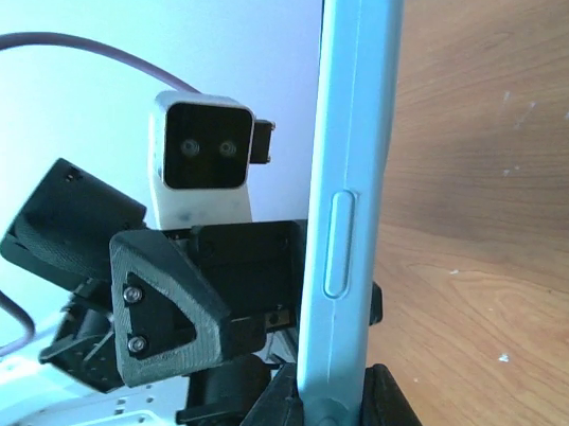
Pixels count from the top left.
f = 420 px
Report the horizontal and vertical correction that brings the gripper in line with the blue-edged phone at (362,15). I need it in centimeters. right by 0.4 / up by 7.4
